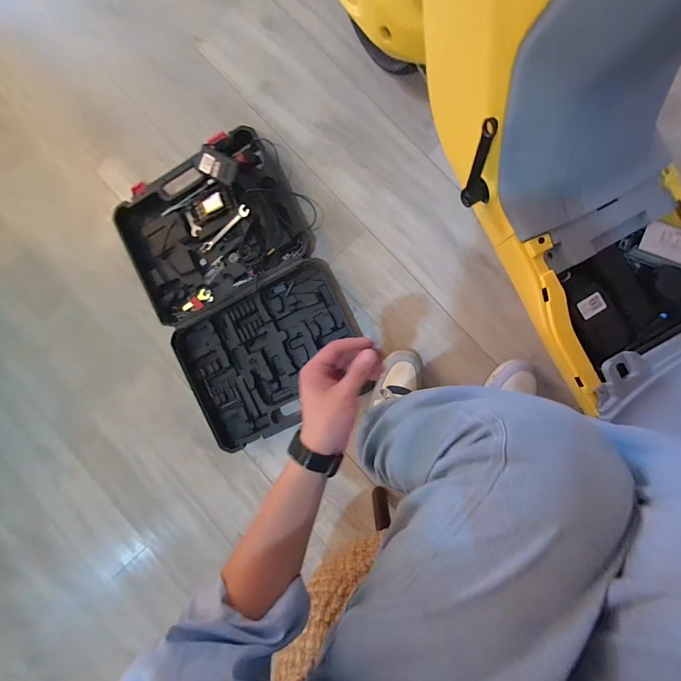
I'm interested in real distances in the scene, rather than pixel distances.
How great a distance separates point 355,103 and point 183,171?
429 millimetres

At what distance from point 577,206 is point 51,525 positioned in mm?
1396

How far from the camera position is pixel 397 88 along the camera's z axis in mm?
722

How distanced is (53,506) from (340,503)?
0.798 m

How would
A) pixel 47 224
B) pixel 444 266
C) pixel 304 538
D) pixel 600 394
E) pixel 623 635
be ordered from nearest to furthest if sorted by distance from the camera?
pixel 623 635, pixel 304 538, pixel 600 394, pixel 444 266, pixel 47 224

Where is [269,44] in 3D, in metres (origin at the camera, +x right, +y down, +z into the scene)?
(-0.163, -0.681, 0.750)

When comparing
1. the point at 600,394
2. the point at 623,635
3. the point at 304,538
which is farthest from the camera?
the point at 600,394

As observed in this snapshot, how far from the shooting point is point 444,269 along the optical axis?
0.735 metres

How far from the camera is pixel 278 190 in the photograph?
29.36 inches

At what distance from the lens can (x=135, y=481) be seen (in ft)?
2.974

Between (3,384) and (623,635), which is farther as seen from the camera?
(3,384)

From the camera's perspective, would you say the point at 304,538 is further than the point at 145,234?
No

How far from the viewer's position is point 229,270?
790 millimetres

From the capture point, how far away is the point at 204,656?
0.863 feet

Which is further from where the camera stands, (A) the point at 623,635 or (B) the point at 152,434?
(B) the point at 152,434

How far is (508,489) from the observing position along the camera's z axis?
26.4cm

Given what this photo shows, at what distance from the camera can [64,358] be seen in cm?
86.5

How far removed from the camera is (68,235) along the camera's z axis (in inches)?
33.82

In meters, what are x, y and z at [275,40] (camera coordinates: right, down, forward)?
(-0.149, -0.689, 0.750)

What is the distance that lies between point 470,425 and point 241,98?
86.9 centimetres

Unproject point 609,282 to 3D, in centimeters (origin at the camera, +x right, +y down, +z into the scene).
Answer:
(38.4, -8.3, 46.6)

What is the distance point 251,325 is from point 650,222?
0.739 metres

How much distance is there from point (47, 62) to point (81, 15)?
5.99 inches
